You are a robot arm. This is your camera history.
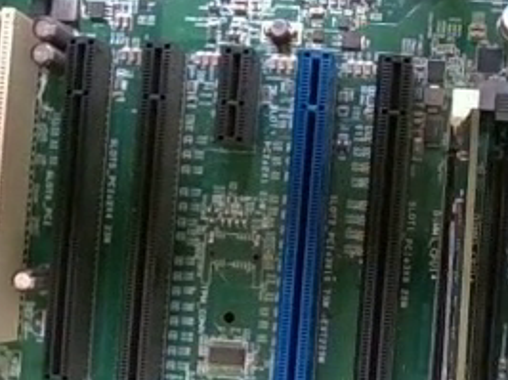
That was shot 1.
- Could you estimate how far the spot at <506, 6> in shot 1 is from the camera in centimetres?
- The depth is 19.6 centimetres.
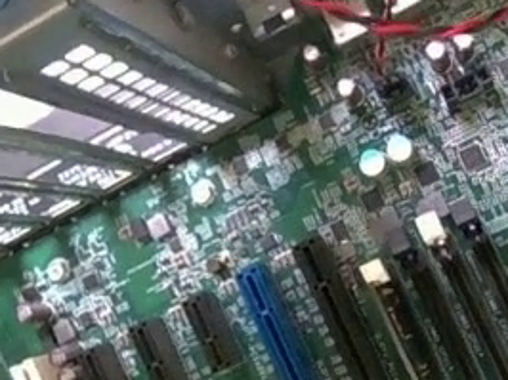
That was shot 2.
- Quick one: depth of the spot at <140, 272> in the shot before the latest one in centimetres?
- It's 20.0 centimetres away.
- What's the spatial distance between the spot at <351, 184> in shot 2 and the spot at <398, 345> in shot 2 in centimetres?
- 5.3 centimetres
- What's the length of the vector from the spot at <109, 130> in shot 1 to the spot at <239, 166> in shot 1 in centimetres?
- Roughly 3.7 centimetres.
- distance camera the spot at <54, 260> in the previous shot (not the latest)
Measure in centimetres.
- Looks like 20.5 centimetres.
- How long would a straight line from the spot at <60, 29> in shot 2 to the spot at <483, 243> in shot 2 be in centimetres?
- About 13.0 centimetres, straight-line.
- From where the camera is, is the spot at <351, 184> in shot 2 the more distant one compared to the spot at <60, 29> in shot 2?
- Yes
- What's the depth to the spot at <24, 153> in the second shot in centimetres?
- 20.7 centimetres, roughly.
